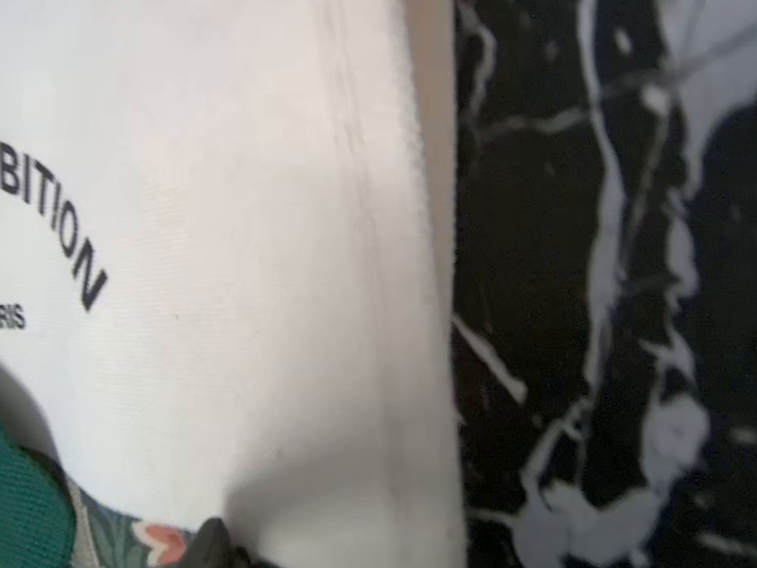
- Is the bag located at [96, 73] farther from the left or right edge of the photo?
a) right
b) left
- a
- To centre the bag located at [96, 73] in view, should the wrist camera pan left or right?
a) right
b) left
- b
